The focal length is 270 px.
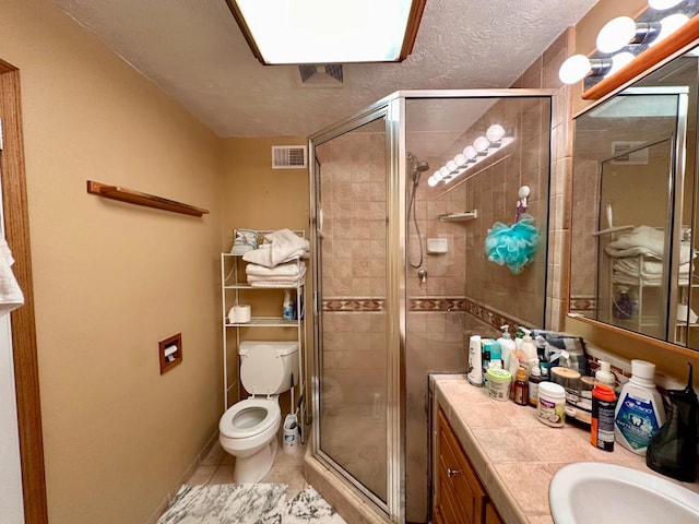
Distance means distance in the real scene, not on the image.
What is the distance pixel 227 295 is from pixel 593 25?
247cm

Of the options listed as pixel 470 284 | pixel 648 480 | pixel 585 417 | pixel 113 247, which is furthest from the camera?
pixel 470 284

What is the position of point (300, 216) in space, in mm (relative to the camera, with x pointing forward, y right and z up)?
(2131, -387, 361)

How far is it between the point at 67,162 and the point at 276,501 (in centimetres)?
194

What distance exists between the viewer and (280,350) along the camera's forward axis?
1.95 meters

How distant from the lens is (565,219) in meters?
1.10

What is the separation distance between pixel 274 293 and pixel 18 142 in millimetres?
1502

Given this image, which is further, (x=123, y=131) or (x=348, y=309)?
(x=348, y=309)

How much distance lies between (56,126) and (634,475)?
203 centimetres

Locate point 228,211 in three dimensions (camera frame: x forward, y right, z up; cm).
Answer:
(215, -97, 41)

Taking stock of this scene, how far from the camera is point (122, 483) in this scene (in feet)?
4.02

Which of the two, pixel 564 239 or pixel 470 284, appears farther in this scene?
pixel 470 284

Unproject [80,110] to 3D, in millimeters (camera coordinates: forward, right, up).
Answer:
(1052, -1058, 595)

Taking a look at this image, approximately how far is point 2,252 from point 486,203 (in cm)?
191

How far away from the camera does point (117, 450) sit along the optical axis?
1203 mm

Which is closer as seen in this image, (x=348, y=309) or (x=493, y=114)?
(x=493, y=114)

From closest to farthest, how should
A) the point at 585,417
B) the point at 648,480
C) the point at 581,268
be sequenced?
the point at 648,480
the point at 585,417
the point at 581,268

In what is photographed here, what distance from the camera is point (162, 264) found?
1490mm

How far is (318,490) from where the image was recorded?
1.60m

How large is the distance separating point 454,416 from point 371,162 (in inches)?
50.6

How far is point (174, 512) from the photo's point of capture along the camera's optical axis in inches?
57.5

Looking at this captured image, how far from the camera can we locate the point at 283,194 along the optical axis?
212 cm

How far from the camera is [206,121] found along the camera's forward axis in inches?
74.0
